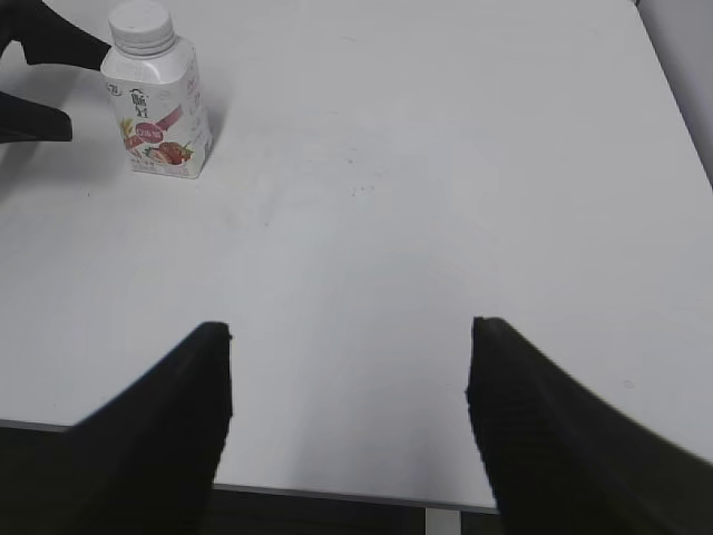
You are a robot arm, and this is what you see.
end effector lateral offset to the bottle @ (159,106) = left 13.2 cm
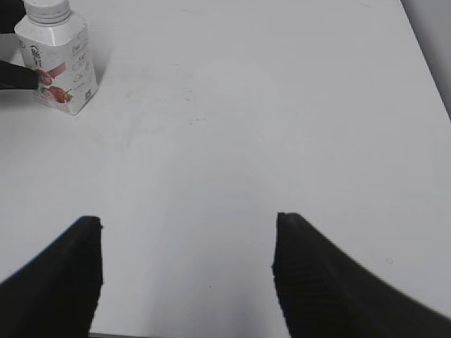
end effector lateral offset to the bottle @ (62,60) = left 12.1 cm
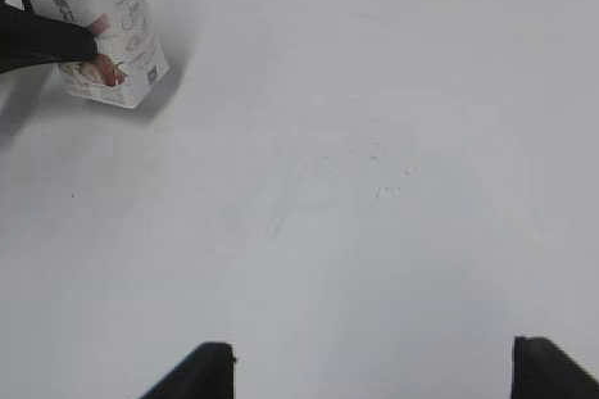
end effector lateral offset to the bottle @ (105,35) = left 16.7 cm
